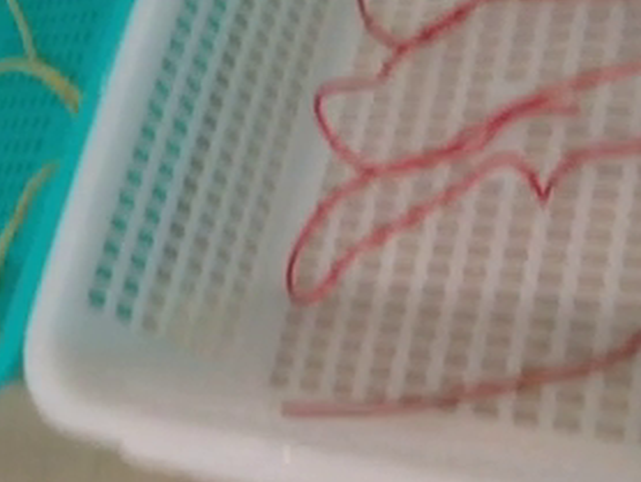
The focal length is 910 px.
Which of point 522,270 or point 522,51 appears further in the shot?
point 522,51

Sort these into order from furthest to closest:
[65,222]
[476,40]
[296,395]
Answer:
[476,40]
[296,395]
[65,222]

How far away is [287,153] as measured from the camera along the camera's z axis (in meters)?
0.434

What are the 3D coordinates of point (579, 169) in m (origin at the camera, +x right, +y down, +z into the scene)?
(0.106, -0.029, 0.377)

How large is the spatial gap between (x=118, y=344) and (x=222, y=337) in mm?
57

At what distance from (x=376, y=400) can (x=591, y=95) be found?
6.16 inches

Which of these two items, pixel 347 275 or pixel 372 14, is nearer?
pixel 347 275

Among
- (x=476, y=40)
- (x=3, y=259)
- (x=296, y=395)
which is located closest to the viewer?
(x=296, y=395)

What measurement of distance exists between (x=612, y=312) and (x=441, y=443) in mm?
83

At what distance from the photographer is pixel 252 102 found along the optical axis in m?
0.421

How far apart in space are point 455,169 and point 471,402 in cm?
10.5

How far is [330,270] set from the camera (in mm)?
410

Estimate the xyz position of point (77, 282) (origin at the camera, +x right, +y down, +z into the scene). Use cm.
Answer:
(-9.3, 1.6, 34.6)

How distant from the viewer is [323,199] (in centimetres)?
42.8

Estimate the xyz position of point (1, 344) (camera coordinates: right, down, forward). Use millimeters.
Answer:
(-122, 40, 342)

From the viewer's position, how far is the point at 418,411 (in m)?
0.366

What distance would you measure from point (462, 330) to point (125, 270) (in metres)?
0.138

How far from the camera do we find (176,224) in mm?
385

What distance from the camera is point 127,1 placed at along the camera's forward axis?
1.282 ft

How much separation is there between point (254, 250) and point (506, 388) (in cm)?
13.2

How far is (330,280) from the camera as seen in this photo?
408 millimetres

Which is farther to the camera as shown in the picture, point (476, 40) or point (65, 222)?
point (476, 40)

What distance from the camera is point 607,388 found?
0.336 meters
